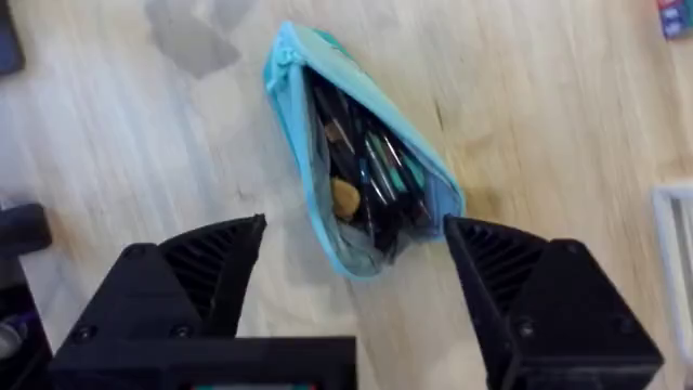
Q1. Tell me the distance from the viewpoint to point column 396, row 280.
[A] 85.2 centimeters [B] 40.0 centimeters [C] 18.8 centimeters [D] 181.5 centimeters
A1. B

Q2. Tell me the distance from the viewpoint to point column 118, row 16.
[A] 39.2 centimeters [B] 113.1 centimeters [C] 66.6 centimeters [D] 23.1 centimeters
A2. A

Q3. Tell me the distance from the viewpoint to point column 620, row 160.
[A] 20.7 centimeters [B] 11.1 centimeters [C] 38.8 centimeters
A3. C

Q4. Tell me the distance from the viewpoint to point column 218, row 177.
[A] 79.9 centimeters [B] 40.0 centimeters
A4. B

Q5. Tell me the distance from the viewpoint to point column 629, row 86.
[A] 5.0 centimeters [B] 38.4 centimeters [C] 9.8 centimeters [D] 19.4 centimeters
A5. B

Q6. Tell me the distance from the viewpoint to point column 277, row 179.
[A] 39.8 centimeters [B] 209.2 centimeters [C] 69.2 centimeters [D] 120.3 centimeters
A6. A

